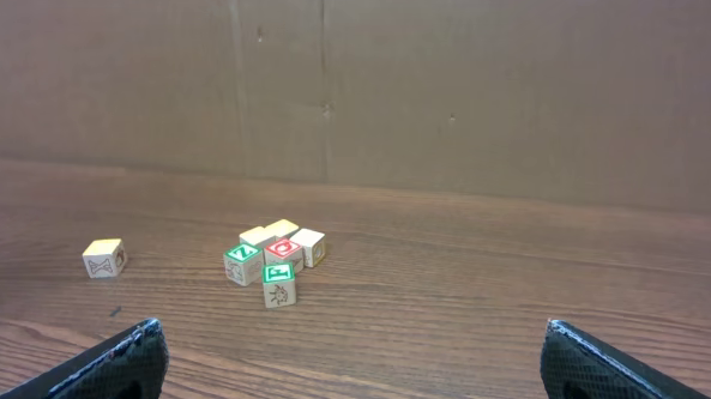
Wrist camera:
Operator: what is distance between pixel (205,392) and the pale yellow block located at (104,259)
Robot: 0.212 metres
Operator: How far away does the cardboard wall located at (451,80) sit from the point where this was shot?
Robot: 0.556 metres
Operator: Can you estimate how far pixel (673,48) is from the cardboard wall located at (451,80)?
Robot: 0.271 metres
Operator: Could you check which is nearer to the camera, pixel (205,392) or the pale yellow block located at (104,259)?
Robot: pixel (205,392)
